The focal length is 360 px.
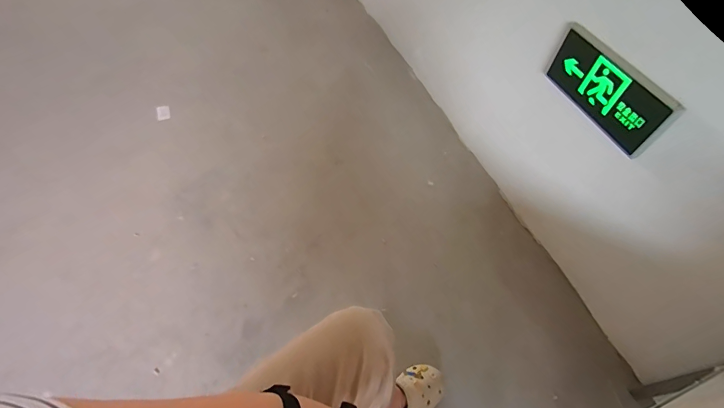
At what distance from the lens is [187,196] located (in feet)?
4.290

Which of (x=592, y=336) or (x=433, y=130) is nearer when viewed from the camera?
(x=592, y=336)

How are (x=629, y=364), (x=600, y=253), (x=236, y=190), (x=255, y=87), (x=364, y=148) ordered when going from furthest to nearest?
(x=255, y=87) > (x=364, y=148) > (x=236, y=190) > (x=600, y=253) > (x=629, y=364)

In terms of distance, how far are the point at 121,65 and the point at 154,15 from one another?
36.4cm

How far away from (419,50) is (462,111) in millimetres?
464

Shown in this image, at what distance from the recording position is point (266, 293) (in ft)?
3.583

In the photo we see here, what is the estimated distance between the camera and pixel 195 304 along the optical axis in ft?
3.319

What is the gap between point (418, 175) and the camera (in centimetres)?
138.3

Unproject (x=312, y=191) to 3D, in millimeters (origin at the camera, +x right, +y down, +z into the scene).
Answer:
(-186, -46, 1341)

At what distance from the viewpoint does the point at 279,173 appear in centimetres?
137.5

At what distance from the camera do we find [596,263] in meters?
1.117

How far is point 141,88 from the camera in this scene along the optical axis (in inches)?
65.04

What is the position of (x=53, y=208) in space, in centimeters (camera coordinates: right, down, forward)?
(-112.6, 1.6, 130.9)

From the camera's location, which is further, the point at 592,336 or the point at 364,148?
the point at 364,148

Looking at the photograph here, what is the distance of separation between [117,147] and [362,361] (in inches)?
58.41

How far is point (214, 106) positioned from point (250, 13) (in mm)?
663

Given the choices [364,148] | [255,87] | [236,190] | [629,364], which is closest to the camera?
[629,364]

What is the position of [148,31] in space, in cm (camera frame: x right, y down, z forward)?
(-108.3, -87.0, 181.3)

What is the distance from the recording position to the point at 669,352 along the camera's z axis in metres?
0.853

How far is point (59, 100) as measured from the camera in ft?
5.116

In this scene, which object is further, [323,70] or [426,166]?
[323,70]

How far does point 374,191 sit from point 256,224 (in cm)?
43.9

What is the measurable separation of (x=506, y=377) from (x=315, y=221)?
75.1 centimetres
